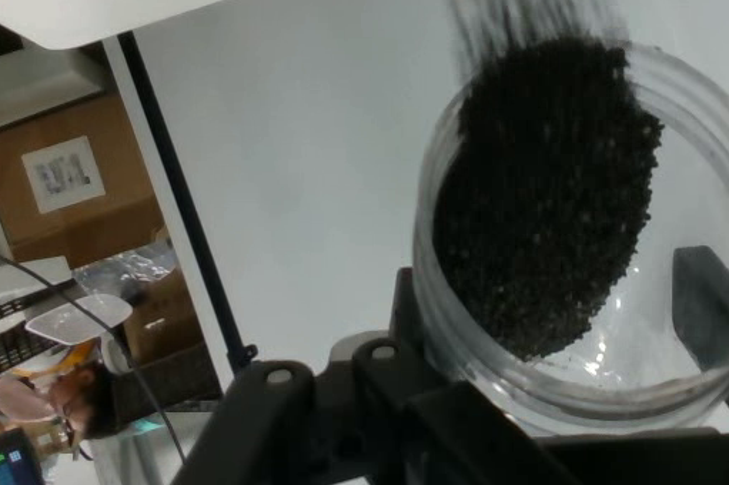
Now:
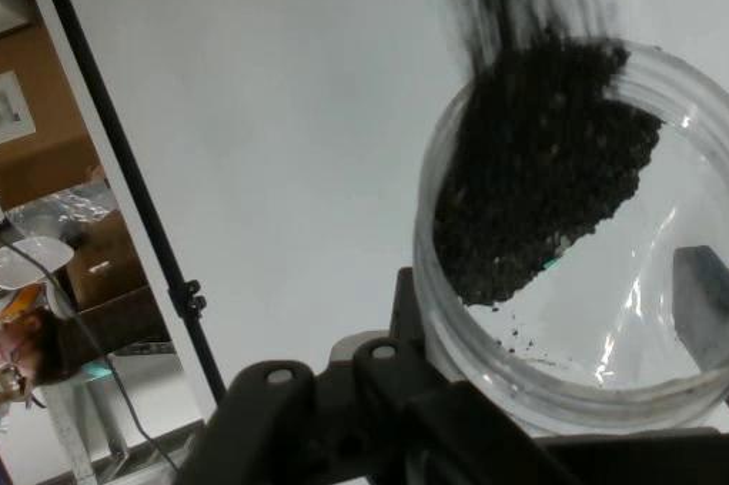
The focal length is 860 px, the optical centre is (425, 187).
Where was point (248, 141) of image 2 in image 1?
[308, 208]
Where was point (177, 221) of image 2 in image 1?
[236, 284]
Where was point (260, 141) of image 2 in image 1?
[318, 208]
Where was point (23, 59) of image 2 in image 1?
[96, 124]
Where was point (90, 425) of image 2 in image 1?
[134, 480]
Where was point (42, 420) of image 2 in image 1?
[87, 472]
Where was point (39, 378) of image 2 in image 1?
[88, 431]
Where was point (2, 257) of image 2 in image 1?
[64, 313]
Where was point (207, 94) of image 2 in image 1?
[270, 162]
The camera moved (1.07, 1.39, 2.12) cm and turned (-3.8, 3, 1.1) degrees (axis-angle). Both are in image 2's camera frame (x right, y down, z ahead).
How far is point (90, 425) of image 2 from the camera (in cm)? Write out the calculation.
In image 1: (134, 480)
Lens distortion: small
With the camera's turn undone = (134, 480) rotated by (3.8, -3, -1.1) degrees = (95, 428)
Parallax in x = 95 - 90 = 5 px, too small to triangulate
Estimated depth ≈ 392.7 cm
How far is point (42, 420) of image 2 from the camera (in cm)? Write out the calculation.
In image 1: (87, 472)
Lens distortion: small
With the camera's turn undone = (87, 472) rotated by (3.8, -3, -1.1) degrees = (46, 422)
Parallax in x = 46 - 42 = 4 px, too small to triangulate
Estimated depth ≈ 395.8 cm
